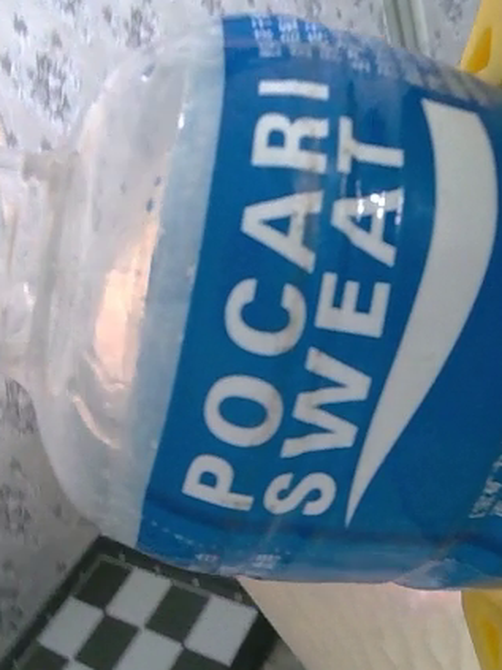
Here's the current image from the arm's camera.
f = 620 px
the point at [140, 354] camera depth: 6 centimeters
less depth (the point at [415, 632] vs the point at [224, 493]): the point at [224, 493]
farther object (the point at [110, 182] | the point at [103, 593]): the point at [103, 593]
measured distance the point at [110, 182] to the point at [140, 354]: 2 centimeters
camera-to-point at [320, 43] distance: 7 centimeters
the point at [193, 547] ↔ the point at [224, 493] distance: 1 centimeter
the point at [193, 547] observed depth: 7 centimeters
